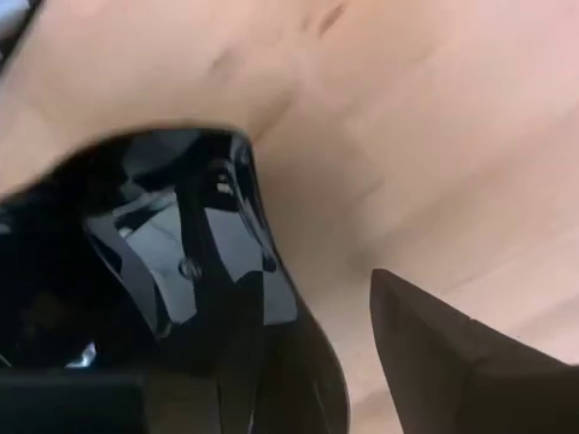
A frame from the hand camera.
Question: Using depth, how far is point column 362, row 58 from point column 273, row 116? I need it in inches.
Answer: around 1.0 inches

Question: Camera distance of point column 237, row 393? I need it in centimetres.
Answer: around 6.8 centimetres

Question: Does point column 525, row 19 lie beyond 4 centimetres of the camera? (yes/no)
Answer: yes

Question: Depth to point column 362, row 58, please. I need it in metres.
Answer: around 0.092 metres

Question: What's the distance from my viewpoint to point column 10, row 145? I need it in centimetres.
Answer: around 11.8 centimetres

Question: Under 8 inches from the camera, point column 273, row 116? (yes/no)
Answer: yes

